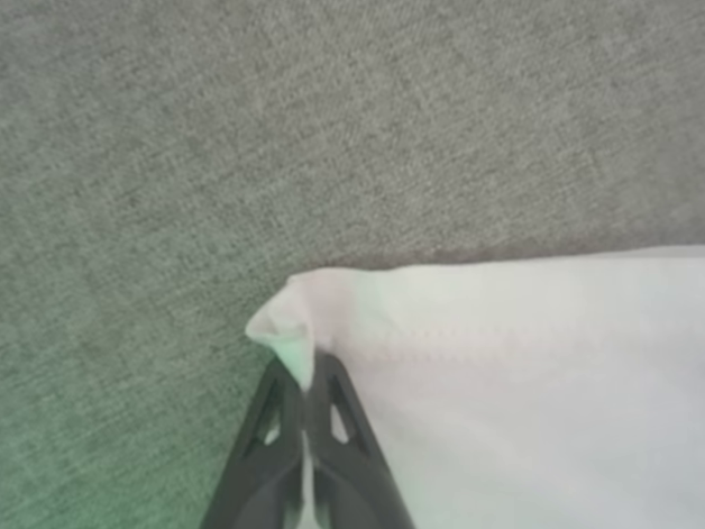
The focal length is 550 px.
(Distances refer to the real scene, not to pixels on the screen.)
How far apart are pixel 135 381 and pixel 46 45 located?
63 millimetres

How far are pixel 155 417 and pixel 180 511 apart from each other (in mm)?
18

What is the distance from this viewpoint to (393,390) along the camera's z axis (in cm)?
9.8

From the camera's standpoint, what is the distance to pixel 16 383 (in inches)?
3.70

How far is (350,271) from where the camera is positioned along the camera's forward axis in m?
0.101

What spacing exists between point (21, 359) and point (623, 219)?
117mm

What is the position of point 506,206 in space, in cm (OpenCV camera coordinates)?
(2.9, -1.1, 10.7)

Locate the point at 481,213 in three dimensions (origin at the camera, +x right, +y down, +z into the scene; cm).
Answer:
(2.4, -0.9, 10.6)

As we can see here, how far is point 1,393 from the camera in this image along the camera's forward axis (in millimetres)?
94

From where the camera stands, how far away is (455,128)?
10.5cm

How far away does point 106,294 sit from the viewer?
96mm

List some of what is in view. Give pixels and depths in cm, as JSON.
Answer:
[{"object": "white sleeve", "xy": [609, 430], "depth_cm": 10.6}]

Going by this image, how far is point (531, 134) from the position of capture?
0.107 m

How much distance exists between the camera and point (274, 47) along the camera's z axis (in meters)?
0.100

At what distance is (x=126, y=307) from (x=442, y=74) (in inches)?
2.87
